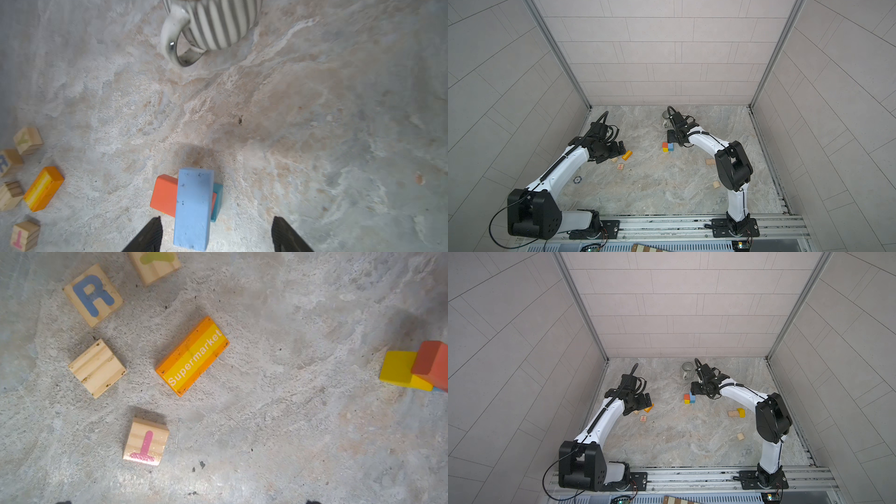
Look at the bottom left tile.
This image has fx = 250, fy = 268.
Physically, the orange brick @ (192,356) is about 5.8 cm in length.
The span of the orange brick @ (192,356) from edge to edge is 2.8 cm.
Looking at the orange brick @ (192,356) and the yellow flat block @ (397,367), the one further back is the yellow flat block.
